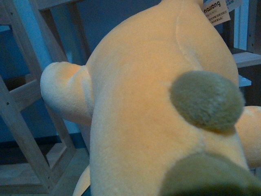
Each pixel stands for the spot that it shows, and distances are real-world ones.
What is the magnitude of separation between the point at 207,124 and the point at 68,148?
910mm

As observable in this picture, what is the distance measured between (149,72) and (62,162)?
880 mm

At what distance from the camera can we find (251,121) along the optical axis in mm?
100

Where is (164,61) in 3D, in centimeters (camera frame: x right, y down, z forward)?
(1.4, -1.7, 6.9)

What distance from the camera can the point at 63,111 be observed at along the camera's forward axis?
0.355ft

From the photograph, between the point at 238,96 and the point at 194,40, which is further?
the point at 194,40

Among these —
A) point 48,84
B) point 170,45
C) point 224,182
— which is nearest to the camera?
point 224,182

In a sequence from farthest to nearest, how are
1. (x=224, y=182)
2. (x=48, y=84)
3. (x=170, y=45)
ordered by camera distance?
1. (x=48, y=84)
2. (x=170, y=45)
3. (x=224, y=182)

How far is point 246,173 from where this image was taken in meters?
0.049

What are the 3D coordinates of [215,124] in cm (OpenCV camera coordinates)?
(2.7, 0.8, 5.1)

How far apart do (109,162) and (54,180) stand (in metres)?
0.853

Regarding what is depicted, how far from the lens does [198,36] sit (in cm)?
10.0

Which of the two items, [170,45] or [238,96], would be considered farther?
[170,45]

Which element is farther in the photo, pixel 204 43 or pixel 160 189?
pixel 204 43

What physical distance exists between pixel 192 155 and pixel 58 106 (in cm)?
8.9

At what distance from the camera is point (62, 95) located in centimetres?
10.6

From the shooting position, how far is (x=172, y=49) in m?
0.077

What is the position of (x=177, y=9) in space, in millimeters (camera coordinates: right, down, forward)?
(31, -61, 109)

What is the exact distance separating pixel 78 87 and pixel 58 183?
82.3cm

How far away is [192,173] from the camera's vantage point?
0.047 meters

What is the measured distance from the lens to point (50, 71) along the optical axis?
0.386 ft

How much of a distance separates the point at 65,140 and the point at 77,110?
822 millimetres

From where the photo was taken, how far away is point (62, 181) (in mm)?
765
